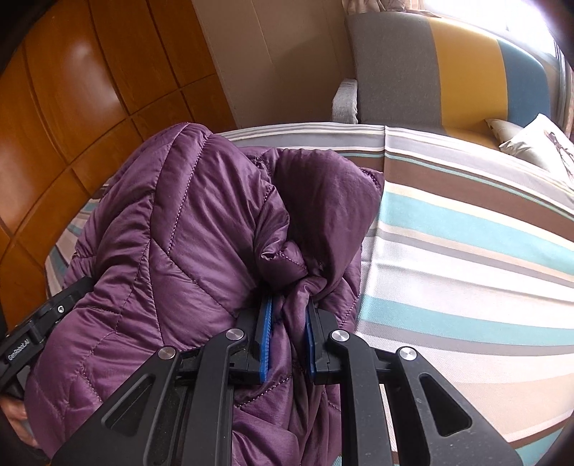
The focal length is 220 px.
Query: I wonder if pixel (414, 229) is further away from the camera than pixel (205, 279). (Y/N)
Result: Y
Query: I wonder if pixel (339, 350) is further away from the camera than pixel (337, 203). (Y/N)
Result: N
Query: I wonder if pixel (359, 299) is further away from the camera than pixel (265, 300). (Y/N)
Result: Y
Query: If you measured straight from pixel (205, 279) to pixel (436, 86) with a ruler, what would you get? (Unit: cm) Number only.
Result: 105.3
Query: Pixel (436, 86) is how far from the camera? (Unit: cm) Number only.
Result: 59.5
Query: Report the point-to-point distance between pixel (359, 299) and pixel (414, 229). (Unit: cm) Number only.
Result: 8.0
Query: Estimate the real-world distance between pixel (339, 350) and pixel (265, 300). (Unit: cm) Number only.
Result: 4.6
